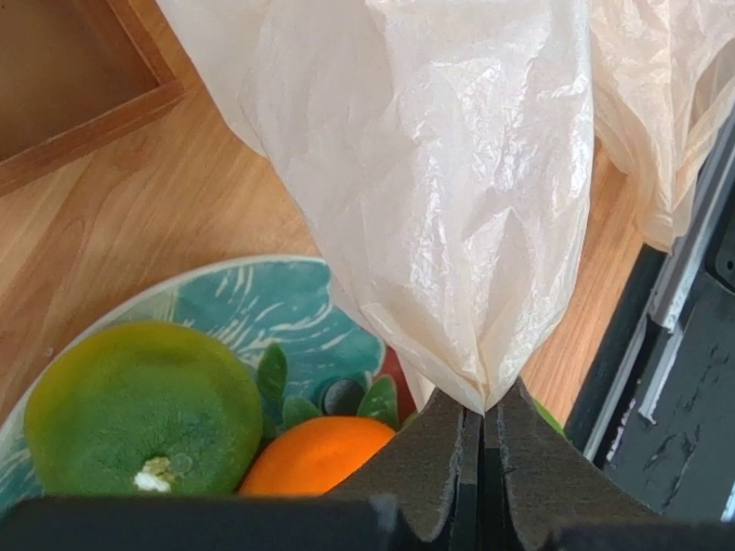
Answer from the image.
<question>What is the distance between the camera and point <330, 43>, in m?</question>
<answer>about 0.11 meters</answer>
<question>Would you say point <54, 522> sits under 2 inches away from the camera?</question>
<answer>yes</answer>
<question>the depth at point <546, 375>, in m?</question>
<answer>about 0.38 meters</answer>
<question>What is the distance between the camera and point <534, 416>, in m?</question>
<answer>about 0.11 meters</answer>
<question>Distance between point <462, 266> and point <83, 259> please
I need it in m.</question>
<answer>about 0.23 meters</answer>
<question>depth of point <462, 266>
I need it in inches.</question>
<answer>about 4 inches</answer>
